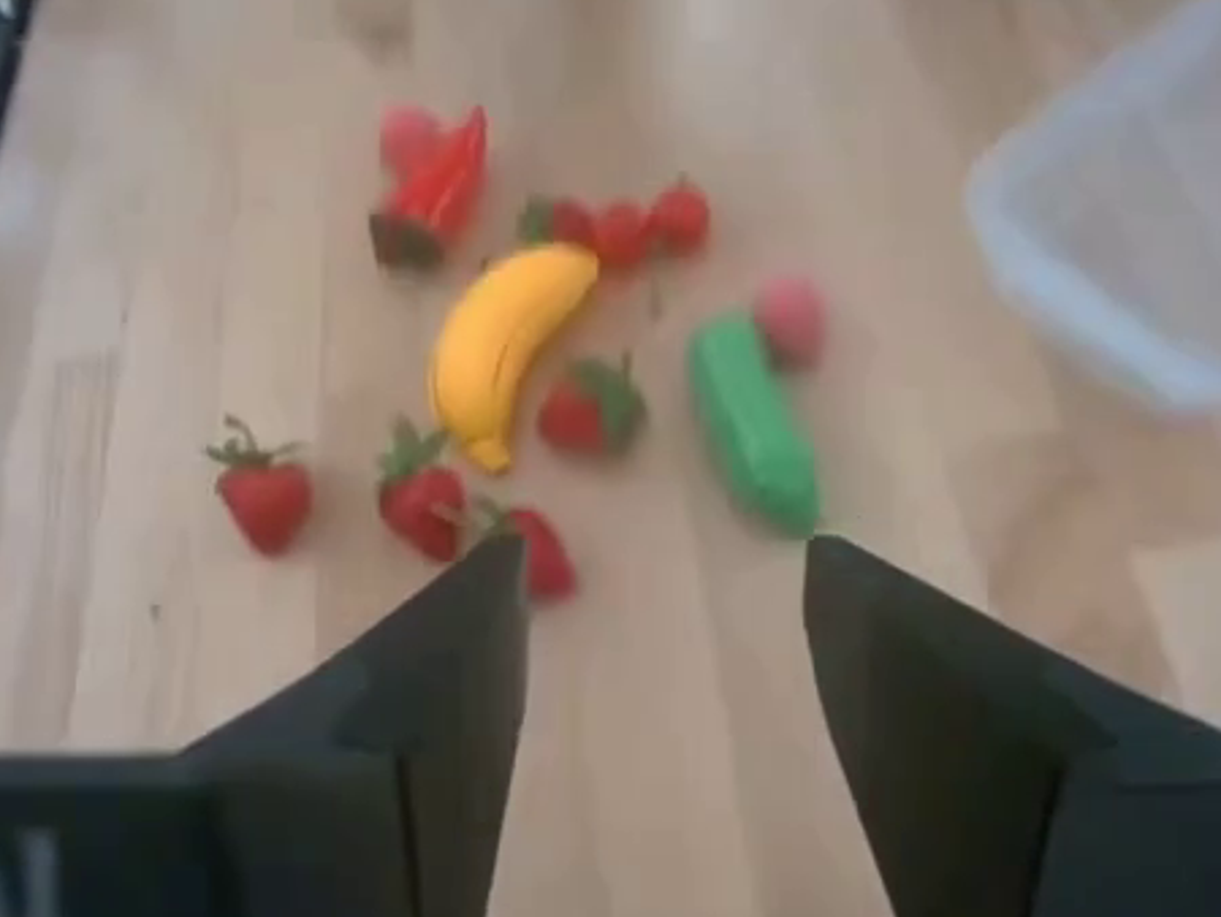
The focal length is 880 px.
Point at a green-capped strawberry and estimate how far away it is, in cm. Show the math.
Location: (592, 405)
Edges: (544, 405), (644, 405)
Apparent size = 644 - 544 = 100 px
Physical size: about 3.8 cm
Depth = focal length * physical size / apparent size = 880 * 3.8 / 100 = 33.4 cm
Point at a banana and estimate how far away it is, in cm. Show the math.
Location: (522, 297)
Edges: (456, 438), (547, 244)
Apparent size = sqrt((547 - 456)^2 + (438 - 244)^2) = 214 px
Physical size: about 8.7 cm
Depth = focal length * physical size / apparent size = 880 * 8.7 / 214 = 35.8 cm
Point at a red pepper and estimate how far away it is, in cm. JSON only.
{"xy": [419, 221], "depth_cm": 37.2}
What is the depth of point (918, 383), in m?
0.336
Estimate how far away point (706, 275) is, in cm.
37.3
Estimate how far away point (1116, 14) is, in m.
0.402
